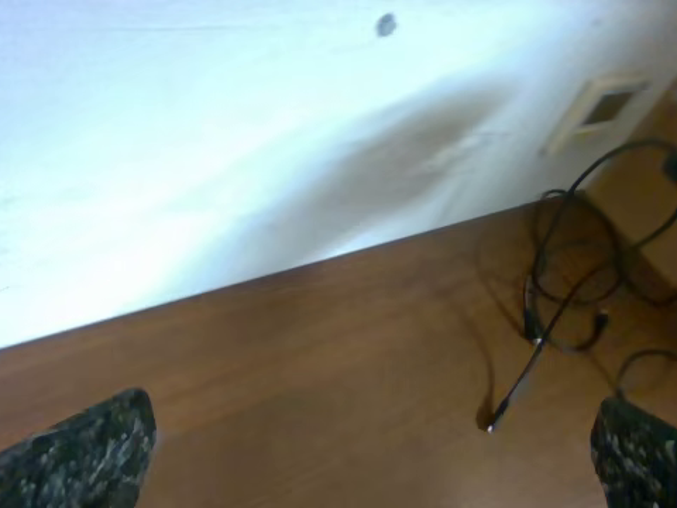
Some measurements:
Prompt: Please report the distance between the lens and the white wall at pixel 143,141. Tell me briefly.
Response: Estimated at 14.3 inches.

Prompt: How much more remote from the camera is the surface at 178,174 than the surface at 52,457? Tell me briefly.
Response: Approximately 13.1 inches.

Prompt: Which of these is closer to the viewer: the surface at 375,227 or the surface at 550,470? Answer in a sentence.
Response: That's the surface at 550,470.

